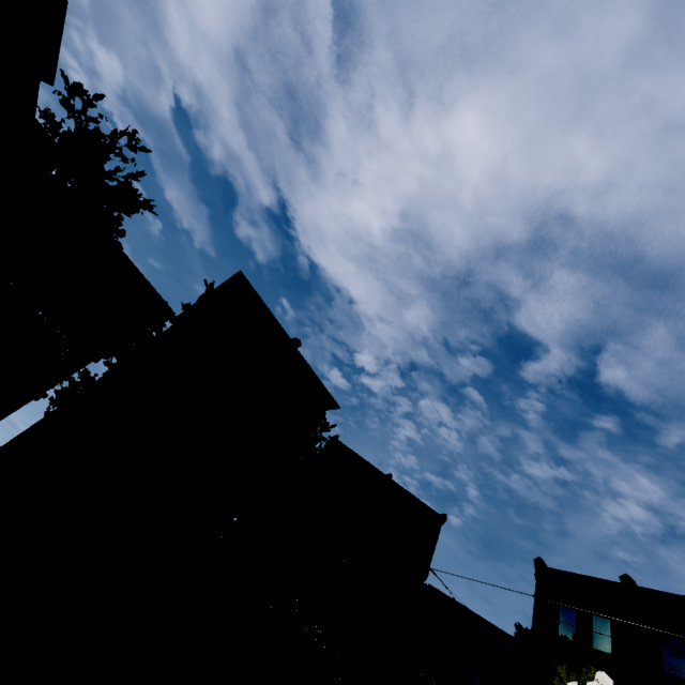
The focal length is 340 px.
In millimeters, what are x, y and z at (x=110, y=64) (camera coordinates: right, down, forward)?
(-50488, -60516, 74625)

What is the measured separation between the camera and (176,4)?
77250 mm

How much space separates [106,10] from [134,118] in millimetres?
19550

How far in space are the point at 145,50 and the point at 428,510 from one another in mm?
106502

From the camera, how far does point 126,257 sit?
16750 millimetres

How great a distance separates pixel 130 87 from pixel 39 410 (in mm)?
72641

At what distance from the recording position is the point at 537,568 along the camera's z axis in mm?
24547

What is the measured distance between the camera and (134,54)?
76250 mm

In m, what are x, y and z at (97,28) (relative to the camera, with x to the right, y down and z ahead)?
(-51.50, -66.15, 72.12)

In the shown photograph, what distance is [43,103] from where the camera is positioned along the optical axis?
6962 centimetres

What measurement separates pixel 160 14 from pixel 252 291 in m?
95.4

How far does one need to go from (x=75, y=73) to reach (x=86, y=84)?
2.22 metres

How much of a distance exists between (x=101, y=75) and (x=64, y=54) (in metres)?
6.27

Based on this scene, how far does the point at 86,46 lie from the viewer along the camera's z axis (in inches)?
2832

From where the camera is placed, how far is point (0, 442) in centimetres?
6359

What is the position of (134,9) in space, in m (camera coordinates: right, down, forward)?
(-45.09, -72.22, 74.19)

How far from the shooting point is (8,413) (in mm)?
12891

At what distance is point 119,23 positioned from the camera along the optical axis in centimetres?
7362

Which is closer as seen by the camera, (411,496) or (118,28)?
(411,496)

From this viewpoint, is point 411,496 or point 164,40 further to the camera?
point 164,40
